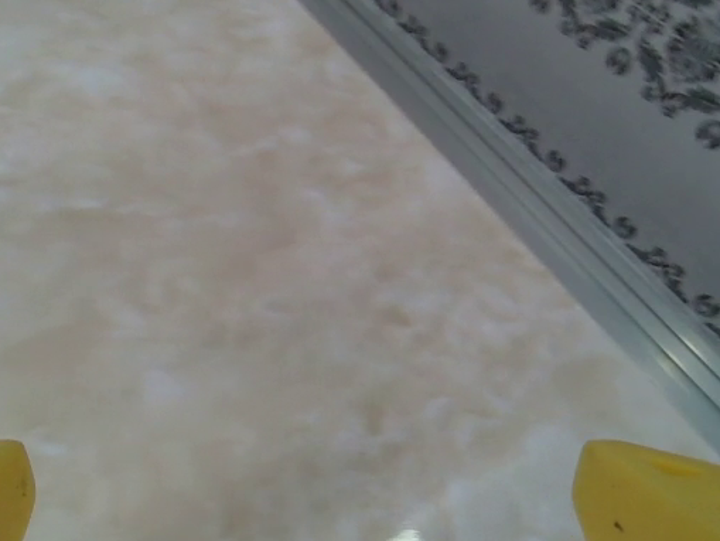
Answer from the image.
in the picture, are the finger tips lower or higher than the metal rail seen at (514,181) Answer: lower
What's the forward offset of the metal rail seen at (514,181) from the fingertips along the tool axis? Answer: 22.7 cm
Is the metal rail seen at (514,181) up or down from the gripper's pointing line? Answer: down
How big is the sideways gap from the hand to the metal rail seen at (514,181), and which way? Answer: right 11.8 cm
